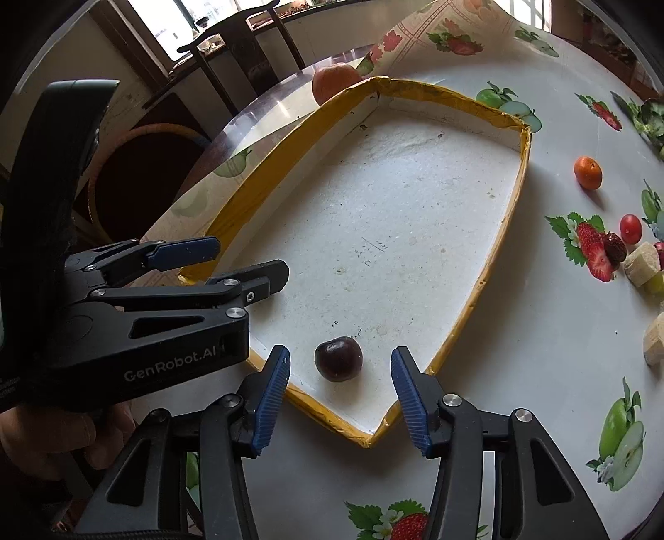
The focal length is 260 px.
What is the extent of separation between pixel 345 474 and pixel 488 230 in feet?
0.661

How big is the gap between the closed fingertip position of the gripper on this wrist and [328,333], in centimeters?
4.4

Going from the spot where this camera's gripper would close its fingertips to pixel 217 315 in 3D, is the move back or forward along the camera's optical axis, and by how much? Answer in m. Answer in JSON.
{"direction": "back", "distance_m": 0.054}

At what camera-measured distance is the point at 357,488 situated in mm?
127

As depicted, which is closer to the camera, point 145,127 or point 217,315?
point 217,315

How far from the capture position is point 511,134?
0.581 ft

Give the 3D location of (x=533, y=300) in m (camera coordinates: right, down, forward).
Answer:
(0.139, 0.011, 0.143)

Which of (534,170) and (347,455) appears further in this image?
(534,170)

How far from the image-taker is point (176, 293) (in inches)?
3.10

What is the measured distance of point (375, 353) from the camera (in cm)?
15.8

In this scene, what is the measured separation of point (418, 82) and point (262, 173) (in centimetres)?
19.5

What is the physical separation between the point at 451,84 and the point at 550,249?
0.258 metres

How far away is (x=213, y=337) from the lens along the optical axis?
0.233 feet

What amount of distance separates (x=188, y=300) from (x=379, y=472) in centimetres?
14.6

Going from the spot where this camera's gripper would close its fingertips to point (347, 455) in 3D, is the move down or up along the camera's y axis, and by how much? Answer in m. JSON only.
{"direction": "down", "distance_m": 0.072}

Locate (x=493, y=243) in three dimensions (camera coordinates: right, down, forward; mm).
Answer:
(115, -32, 164)

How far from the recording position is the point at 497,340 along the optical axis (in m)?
0.142

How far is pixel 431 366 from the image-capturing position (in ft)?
0.384

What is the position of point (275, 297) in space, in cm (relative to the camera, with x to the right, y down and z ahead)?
(-4.9, 0.9, 19.4)

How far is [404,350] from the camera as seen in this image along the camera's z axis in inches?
4.34

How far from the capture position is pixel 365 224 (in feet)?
0.654

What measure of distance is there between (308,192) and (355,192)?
4.6cm

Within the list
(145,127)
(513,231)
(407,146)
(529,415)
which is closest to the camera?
(529,415)

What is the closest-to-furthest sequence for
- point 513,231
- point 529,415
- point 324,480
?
point 529,415 < point 324,480 < point 513,231

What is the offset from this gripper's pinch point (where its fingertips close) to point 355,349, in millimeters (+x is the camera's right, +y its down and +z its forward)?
(8, 1, 16)

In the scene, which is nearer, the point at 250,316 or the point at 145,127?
the point at 250,316

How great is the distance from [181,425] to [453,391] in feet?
0.475
